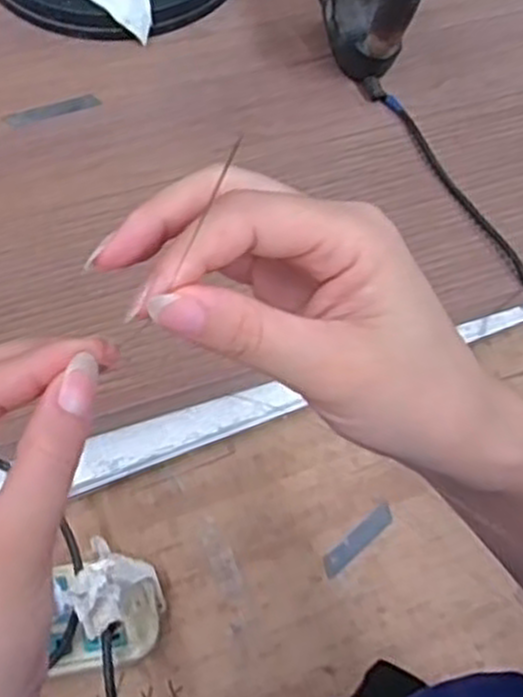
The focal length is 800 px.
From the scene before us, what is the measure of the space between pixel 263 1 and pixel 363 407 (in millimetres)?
771

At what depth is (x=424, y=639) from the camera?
0.707 meters

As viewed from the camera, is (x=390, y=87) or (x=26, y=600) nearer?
(x=26, y=600)

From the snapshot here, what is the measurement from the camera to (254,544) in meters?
0.721

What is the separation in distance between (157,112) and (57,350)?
1.990 ft

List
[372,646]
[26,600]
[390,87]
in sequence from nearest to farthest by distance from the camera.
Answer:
[26,600] → [372,646] → [390,87]

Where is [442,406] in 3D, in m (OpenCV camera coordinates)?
(0.053, 0.016, 0.257)

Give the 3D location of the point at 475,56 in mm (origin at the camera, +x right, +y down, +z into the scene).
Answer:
(236, -328, 891)

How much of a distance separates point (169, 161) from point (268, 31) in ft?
0.751

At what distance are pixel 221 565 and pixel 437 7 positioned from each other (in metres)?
0.675

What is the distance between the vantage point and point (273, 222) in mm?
233

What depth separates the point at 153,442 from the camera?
2.351ft

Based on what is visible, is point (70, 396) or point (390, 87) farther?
point (390, 87)

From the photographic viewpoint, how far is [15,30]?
0.825 m

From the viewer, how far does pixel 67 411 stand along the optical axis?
24.7 centimetres

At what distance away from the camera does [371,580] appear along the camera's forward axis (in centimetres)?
72.3

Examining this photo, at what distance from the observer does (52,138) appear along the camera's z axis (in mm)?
776

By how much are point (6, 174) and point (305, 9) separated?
0.398m

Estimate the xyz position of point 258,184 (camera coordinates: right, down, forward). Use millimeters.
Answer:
(-1, -55, 261)

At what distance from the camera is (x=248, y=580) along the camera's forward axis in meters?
0.709

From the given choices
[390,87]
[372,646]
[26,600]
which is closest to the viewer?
[26,600]

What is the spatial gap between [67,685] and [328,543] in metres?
0.241
